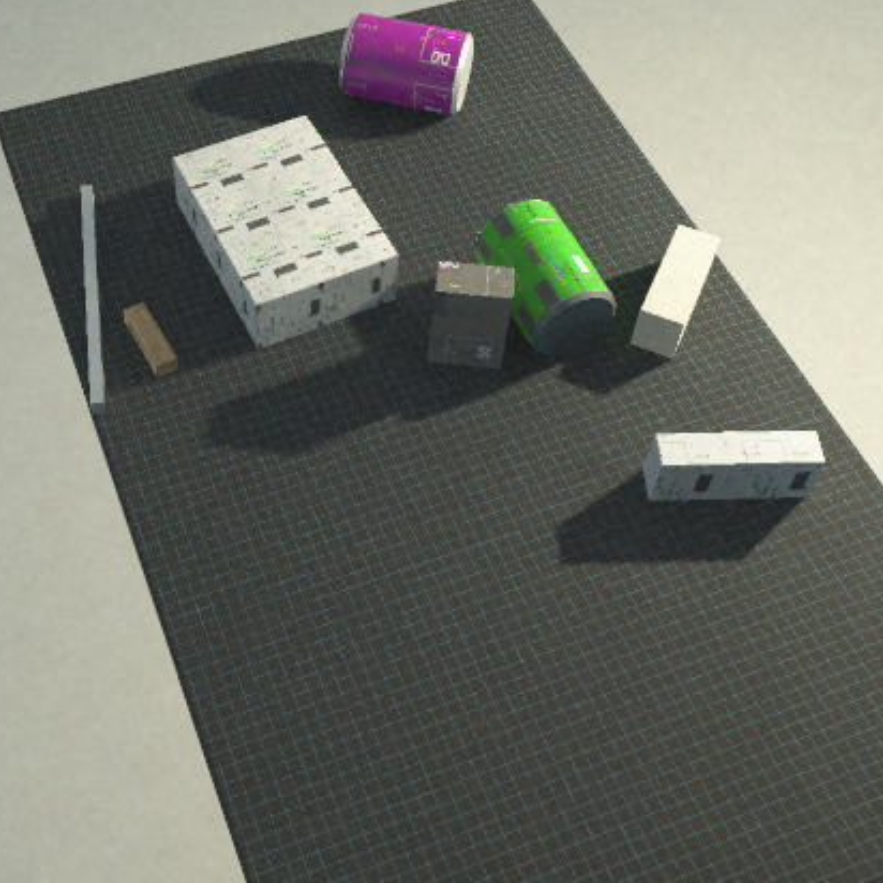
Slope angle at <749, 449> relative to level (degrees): 0
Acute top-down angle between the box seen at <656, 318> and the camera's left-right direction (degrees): 67
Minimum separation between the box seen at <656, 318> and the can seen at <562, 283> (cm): 1.8
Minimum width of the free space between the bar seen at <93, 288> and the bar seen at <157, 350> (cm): 1.9
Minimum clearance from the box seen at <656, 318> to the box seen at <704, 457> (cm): 10.3
